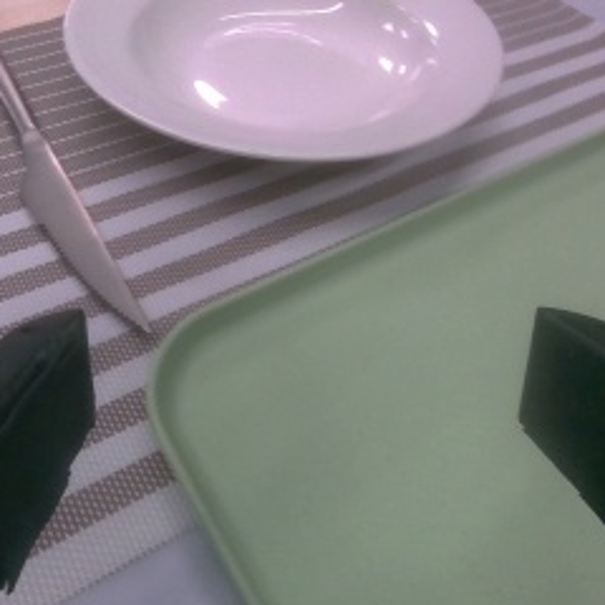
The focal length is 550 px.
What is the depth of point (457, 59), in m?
0.261
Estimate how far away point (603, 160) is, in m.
0.262
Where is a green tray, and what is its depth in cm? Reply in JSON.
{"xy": [379, 495], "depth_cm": 16.1}
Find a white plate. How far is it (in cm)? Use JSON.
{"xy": [263, 79], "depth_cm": 28.3}
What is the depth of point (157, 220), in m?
0.226
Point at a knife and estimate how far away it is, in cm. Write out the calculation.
Location: (49, 195)
Edges: (24, 198), (64, 176)
Span in the image = √((64 − 24)² + (198 − 176)²) = 46 px
Actual span ≈ 1.9 cm
Distance = focal length × actual span / span in the image = 550 × 1.9 / 46 = 22.7 cm
